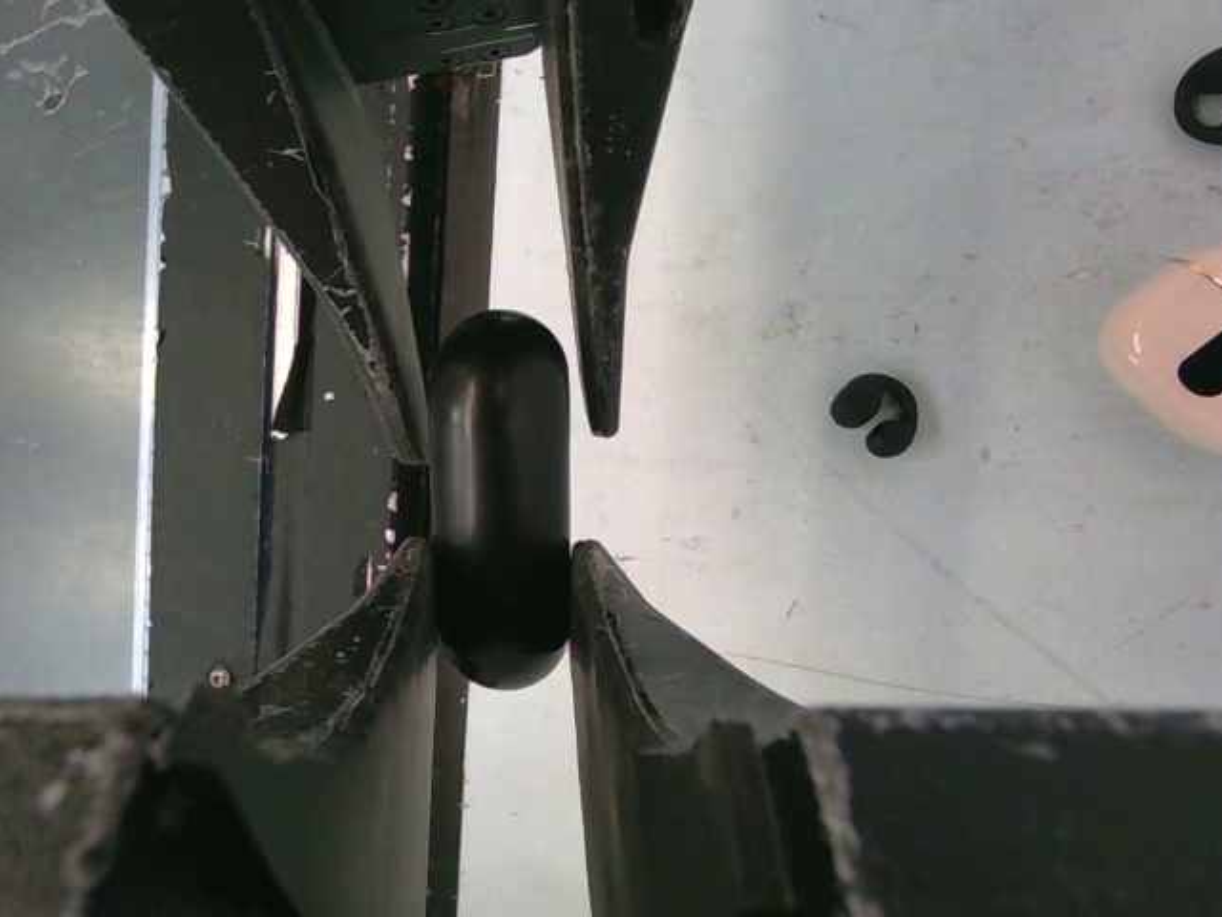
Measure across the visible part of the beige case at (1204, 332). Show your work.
Real span ≈ 5.2 cm
Opposite edges: (1204, 251), (1204, 447)
Span in the image = 447 − 251 = 196 px
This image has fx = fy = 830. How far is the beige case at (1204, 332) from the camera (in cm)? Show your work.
Depth = focal length × real span / span in the image = 830 × 5.2 / 196 = 22.0 cm
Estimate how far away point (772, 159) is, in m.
0.270
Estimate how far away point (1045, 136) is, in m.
0.242
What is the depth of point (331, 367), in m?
0.329
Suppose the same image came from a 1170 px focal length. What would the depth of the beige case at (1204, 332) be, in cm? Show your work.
Depth = focal length × real span / span in the image = 1170 × 5.2 / 196 = 31.0 cm
